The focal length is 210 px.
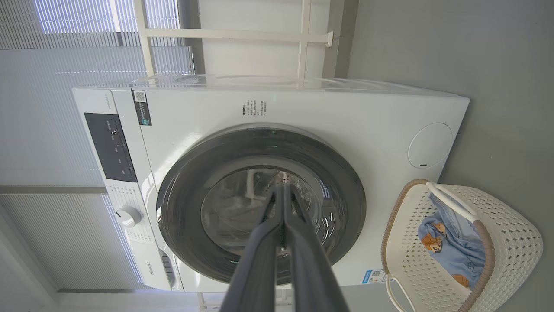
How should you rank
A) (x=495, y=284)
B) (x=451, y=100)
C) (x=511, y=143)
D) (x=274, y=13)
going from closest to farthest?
(x=495, y=284), (x=511, y=143), (x=451, y=100), (x=274, y=13)

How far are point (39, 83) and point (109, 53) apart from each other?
0.449 meters

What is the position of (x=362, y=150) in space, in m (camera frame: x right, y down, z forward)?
(0.180, -0.013, 0.445)

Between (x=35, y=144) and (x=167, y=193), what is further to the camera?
(x=35, y=144)

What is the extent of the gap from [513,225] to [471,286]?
0.418 ft

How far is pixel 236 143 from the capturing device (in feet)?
1.209

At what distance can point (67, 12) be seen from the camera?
3.214ft

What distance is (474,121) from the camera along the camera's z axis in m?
0.422

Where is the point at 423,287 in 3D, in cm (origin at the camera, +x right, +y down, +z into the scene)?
(33.4, 29.7, 47.0)

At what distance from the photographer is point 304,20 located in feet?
3.388

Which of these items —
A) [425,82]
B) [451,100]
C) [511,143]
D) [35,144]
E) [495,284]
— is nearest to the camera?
[495,284]

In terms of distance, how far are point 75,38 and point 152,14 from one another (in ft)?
1.363

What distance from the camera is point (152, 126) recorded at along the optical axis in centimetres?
40.4

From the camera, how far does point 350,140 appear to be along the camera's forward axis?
1.419ft

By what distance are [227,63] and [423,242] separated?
112.6 centimetres

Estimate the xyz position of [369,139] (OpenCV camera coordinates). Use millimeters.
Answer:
(191, -34, 435)

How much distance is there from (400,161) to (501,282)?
25.1 cm

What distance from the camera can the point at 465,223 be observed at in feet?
1.151

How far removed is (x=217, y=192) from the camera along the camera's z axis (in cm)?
47.3

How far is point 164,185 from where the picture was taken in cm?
40.6

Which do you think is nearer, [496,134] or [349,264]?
[496,134]

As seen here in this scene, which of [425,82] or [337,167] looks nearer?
[337,167]

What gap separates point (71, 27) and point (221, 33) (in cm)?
75.7
